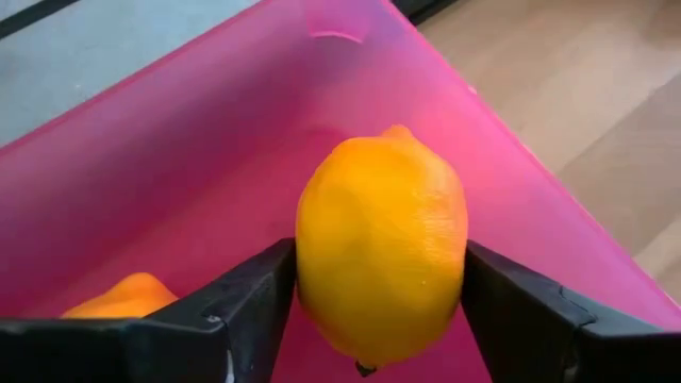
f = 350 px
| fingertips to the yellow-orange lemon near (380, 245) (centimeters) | 2.7 |
